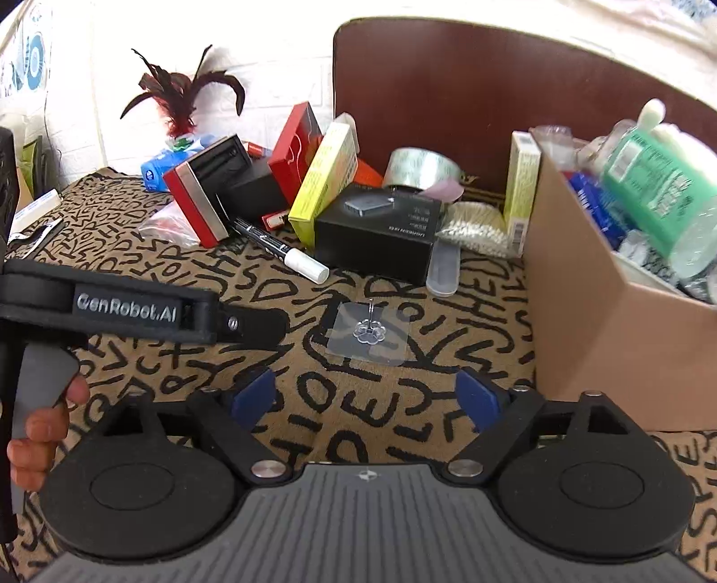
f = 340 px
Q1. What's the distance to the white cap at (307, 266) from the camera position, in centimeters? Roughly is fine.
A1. 30 centimeters.

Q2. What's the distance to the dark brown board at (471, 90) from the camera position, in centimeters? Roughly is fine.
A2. 35 centimeters.

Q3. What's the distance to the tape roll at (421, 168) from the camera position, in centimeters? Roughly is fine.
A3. 35 centimeters.

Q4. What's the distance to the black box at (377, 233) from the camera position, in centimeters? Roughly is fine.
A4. 27 centimeters.

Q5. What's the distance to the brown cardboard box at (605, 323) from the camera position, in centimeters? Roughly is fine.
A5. 13 centimeters.

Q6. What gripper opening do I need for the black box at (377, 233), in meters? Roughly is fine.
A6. 0.10 meters.

